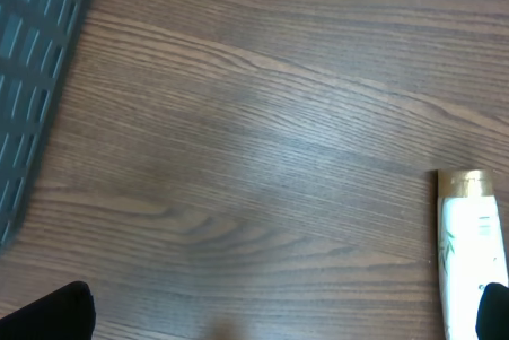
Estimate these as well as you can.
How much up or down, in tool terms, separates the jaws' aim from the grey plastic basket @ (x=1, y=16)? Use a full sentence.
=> In the tool frame, the up-or-down offset from the tool line to the grey plastic basket is 2.4in up.
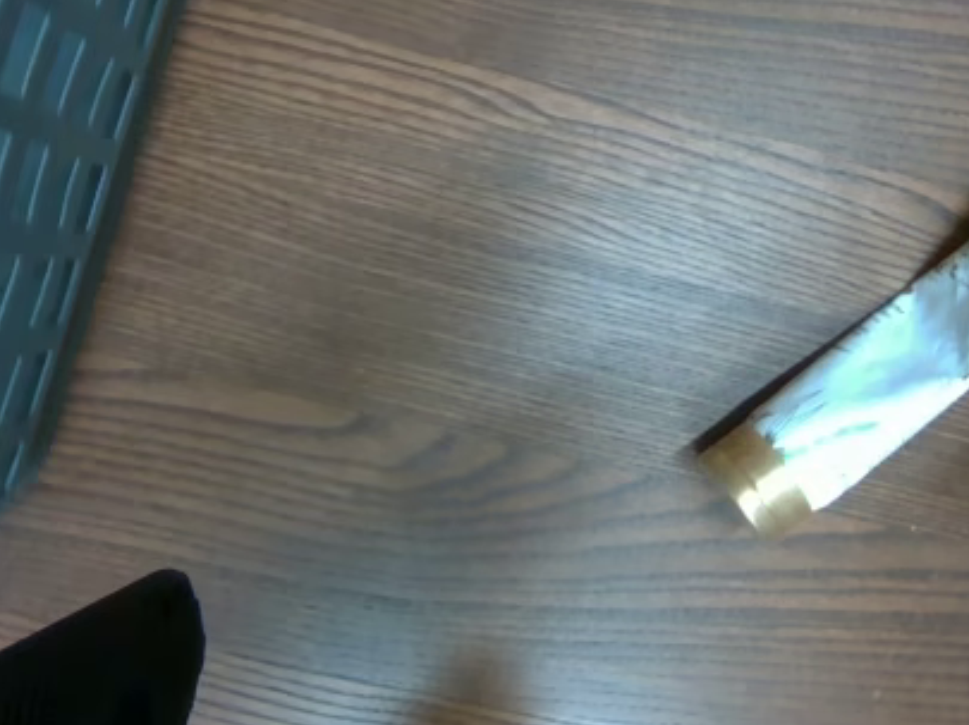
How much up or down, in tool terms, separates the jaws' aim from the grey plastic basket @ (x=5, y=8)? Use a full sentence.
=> In the tool frame, the up-or-down offset from the tool line to the grey plastic basket is 2.4in up.
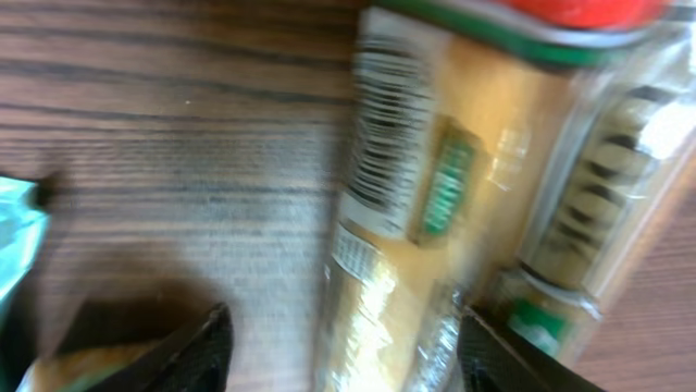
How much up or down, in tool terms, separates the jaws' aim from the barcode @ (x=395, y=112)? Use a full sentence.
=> In the tool frame, the up-or-down offset from the tool line to the barcode @ (x=395, y=112) is 2.1in up.
